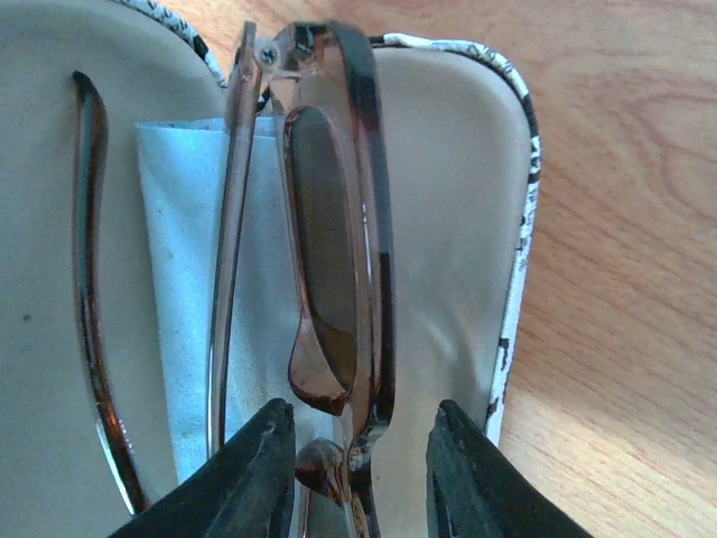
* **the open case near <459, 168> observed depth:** 4 inches
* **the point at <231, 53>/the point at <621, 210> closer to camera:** the point at <621, 210>
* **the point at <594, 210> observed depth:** 3 inches
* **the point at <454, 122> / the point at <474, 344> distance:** 2 inches
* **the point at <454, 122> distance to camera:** 4 inches
